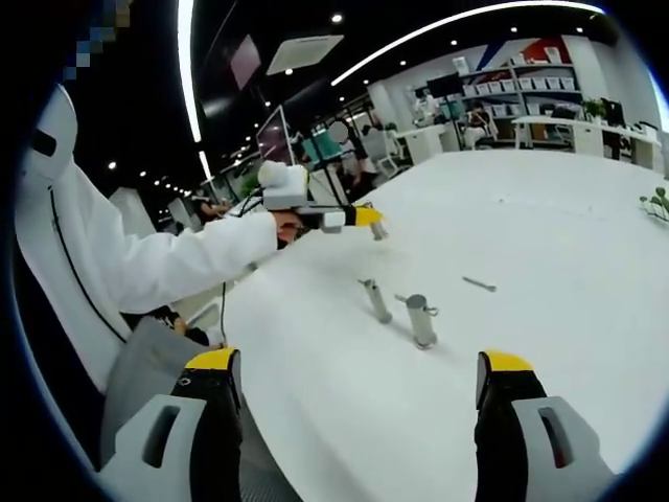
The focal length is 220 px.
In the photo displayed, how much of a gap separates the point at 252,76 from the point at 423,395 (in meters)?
0.78

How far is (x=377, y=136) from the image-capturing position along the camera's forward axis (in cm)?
298.6

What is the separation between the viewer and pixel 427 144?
2970 mm

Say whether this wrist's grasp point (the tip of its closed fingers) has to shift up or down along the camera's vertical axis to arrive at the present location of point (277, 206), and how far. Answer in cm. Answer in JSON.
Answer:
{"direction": "up", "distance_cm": 13.5}

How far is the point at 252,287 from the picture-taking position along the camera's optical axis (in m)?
0.51

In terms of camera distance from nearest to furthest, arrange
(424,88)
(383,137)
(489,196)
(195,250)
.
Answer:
(195,250) → (489,196) → (383,137) → (424,88)

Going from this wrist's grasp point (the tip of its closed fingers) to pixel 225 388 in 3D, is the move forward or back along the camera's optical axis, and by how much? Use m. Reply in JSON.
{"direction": "back", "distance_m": 0.033}

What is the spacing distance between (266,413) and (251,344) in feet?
0.47

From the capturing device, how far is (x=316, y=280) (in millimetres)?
424

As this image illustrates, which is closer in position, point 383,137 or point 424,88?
point 383,137

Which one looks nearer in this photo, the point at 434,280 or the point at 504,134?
the point at 434,280

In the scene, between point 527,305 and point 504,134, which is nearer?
point 527,305

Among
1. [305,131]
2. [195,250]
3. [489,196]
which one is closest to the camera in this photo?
[195,250]

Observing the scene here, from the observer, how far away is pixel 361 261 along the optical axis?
1.371 ft

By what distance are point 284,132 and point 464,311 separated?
71.1cm

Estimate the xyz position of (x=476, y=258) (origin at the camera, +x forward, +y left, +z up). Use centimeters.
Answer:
(29.6, -19.1, -0.3)

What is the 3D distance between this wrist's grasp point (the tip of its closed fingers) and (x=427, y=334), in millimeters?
112

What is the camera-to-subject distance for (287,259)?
565mm

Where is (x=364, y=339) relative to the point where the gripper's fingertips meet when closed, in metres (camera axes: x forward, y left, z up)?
(0.135, -0.015, -0.040)

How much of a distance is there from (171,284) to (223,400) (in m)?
0.26

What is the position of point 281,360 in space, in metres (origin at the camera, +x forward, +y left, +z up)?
(0.277, 0.093, -0.144)

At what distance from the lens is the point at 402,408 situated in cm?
16.7

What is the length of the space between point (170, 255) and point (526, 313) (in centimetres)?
46.0

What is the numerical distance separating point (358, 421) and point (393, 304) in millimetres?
162

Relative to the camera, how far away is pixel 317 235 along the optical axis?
629 mm

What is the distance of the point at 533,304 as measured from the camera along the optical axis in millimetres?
186

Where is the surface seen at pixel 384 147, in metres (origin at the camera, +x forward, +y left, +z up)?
(2.929, -0.515, 1.574)
